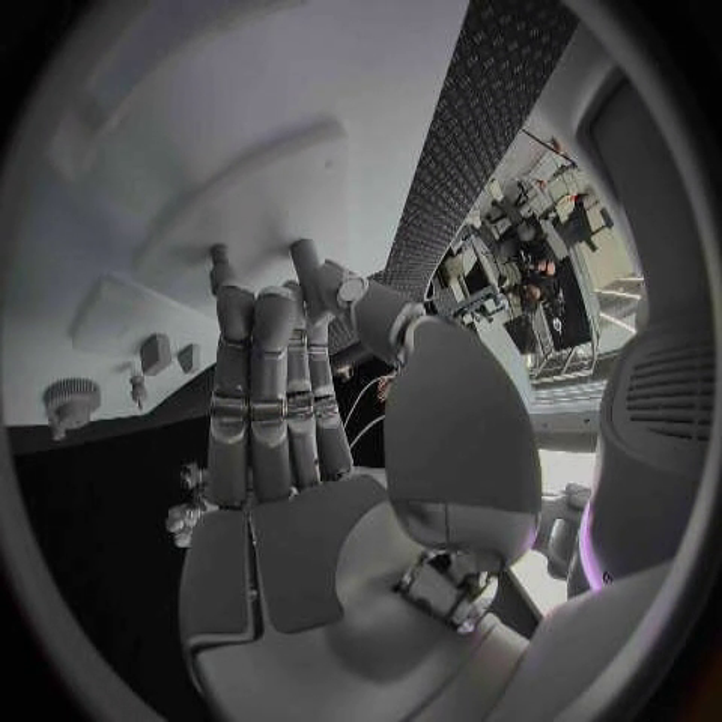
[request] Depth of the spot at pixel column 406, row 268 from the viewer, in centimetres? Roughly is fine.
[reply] 27 cm or so.
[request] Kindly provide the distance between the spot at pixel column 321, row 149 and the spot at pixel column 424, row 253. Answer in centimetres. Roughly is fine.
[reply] They're about 22 cm apart.
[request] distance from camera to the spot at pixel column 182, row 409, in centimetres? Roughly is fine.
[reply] I'd say 30 cm.
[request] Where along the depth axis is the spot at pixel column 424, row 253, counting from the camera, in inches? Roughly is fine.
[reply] Close to 10 in.
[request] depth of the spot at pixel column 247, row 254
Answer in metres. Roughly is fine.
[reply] Maybe 0.10 m.
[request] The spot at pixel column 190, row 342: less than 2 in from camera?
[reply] No.
